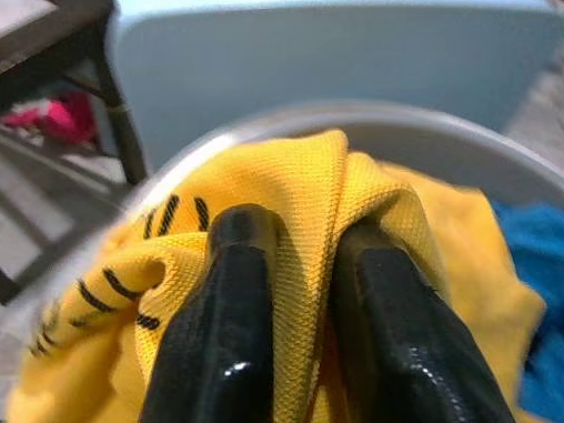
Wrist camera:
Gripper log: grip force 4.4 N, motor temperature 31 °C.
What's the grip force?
The grip force is 4.4 N.
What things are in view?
A yellow cloth with black marks, a blue cloth, a round metal basin, a light blue tub, part of a dark stool or table, something pink, and two black gripper fingers.
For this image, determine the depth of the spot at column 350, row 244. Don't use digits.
Eight centimetres.
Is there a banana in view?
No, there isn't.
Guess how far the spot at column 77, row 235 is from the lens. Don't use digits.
Ninety-two centimetres.
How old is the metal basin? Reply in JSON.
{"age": null, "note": "can't tell from the photo"}
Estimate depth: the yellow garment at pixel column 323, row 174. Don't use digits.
Nine centimetres.
